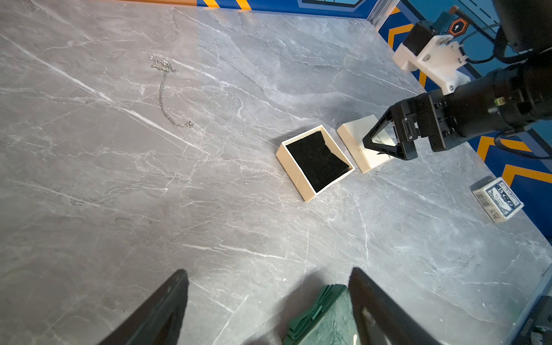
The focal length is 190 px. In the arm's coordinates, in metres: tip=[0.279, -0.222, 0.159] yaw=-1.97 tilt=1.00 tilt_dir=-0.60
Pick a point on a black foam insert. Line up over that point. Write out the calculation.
Black foam insert: pixel (320, 166)
Where the gripper would land: (232, 281)
Offset right in the image ≈ 0.114 m
Offset up in the image ≈ 0.141 m
Image right, in the arm's axes = (cos(yaw), sin(yaw)) = (cos(-1.97), sin(-1.97)) = (-0.389, -0.921)
Image up, in the arm's axes = (-sin(yaw), cos(yaw)) = (0.921, -0.389)
Move = offset right · image right + offset up · image up = 0.114 · (-0.389, -0.921) + 0.141 · (0.921, -0.389) = (0.086, -0.160) m
New position = tip + move = (0.279, -0.222) + (0.086, -0.160) = (0.365, -0.382) m
Distance to move = √(0.086² + (-0.160)²) = 0.182 m
Lined up to begin with (within 0.02 m)? 0.182 ≥ 0.02, so no
